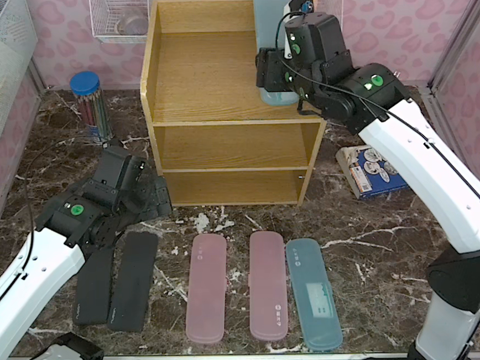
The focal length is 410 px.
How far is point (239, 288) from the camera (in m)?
0.862
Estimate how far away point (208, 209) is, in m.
0.981
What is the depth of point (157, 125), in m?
0.737
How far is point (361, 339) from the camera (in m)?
0.801
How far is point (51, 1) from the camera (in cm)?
106.0
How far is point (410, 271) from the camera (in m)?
0.880
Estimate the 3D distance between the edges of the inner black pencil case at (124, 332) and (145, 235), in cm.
19.9
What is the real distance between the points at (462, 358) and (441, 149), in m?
0.394
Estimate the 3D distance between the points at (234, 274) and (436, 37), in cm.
84.5
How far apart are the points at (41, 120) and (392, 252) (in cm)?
96.3
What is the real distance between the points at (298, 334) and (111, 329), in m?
0.364
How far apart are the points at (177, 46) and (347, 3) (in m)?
0.492
